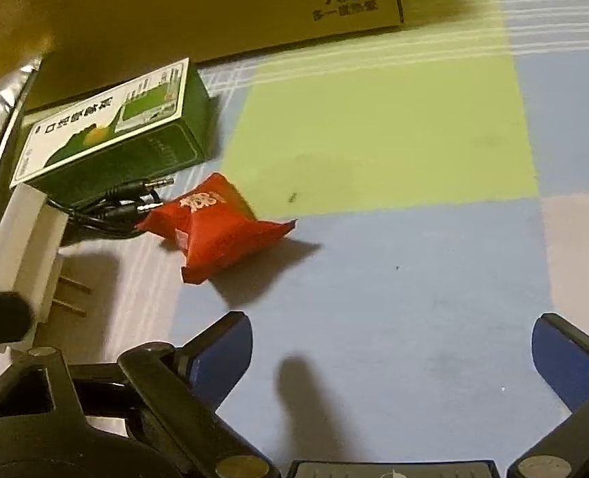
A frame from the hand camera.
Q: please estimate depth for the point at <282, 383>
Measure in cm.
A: Around 18 cm.
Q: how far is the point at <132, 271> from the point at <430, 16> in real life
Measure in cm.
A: Around 21 cm.
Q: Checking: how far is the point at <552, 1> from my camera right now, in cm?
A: Around 25 cm.
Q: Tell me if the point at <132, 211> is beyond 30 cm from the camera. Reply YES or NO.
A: NO.
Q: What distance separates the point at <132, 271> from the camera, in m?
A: Around 0.23 m.
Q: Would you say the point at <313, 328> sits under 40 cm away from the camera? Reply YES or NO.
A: YES.
